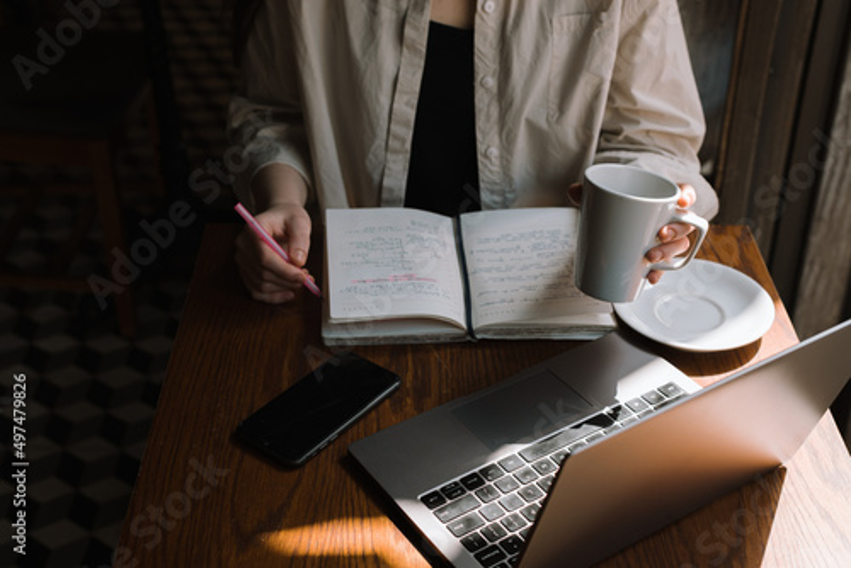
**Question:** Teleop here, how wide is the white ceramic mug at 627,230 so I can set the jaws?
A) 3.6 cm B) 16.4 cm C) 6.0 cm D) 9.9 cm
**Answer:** D

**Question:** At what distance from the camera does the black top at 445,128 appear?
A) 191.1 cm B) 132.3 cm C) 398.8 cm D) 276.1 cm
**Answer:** B

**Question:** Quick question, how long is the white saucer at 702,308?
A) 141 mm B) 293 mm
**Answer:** A

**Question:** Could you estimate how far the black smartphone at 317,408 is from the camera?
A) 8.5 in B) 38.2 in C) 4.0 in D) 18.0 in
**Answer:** B

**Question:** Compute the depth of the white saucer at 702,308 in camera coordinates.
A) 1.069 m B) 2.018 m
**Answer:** A

